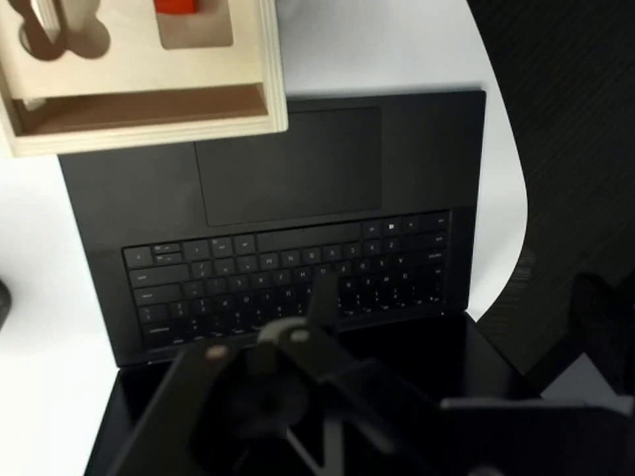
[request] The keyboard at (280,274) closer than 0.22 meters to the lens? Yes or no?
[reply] No
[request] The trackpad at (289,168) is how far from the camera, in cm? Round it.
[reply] It's about 41 centimeters away.
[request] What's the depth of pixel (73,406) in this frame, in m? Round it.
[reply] Estimated at 0.47 meters.
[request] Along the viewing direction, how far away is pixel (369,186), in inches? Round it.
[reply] That's 17 inches.
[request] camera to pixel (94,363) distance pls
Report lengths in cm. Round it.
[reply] About 46 centimeters.
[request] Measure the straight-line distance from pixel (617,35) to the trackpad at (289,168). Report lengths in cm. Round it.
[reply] Approximately 131 centimeters.
